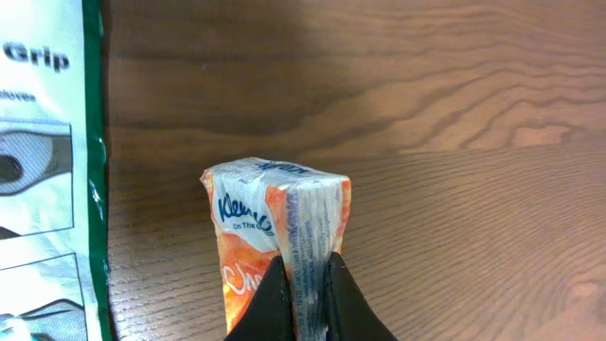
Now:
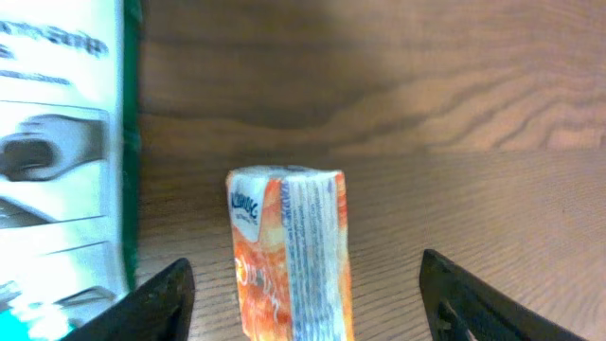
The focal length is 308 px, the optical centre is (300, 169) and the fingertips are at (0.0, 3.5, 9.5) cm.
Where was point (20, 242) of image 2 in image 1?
out of view
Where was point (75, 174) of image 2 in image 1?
[40, 188]
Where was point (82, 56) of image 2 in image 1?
[45, 71]
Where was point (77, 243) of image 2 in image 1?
[42, 256]
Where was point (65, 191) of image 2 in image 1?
[30, 205]
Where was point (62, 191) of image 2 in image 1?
[27, 205]
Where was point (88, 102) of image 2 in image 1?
[52, 116]
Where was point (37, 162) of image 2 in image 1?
[1, 177]
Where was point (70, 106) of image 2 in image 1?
[34, 121]
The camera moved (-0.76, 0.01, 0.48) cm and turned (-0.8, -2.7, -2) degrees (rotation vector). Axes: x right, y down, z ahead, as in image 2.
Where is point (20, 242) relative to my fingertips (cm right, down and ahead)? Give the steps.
Match in image 1: out of view, so can't triangulate
Depth ~ 9.0 cm
Right of the camera = (x - centre x) * depth / focal length = (20 - 300) * 9.0 / 308 = -8.2 cm
Down from the camera = (y - centre y) * depth / focal length = (242 - 169) * 9.0 / 308 = 2.1 cm
Offset = (right, down, depth) - fingertips = (-8.2, 2.1, 9.0) - (0.0, 3.5, 9.5) = (-8.2, -1.4, -0.5) cm
Between the fingers? no
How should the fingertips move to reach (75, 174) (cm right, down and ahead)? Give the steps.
Match in image 1: (40, 188)
Lens distortion: small, but the point shifts too little to triangulate reliably
Depth ~ 9.9 cm
Right of the camera = (x - centre x) * depth / focal length = (75 - 300) * 9.9 / 308 = -7.2 cm
Down from the camera = (y - centre y) * depth / focal length = (174 - 169) * 9.9 / 308 = 0.2 cm
Offset = (right, down, depth) - fingertips = (-7.2, 0.2, 9.9) - (0.0, 3.5, 9.5) = (-7.2, -3.3, 0.4) cm
Between the fingers? no
